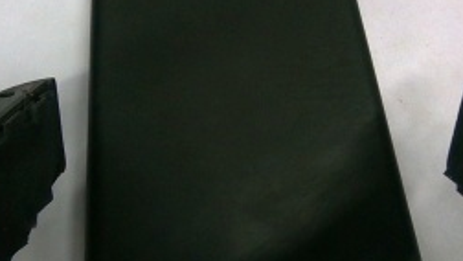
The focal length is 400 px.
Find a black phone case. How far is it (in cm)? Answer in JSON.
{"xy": [248, 208], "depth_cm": 9.3}
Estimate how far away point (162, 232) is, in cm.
9.1
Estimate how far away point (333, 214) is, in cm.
9.4
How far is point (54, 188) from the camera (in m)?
0.101
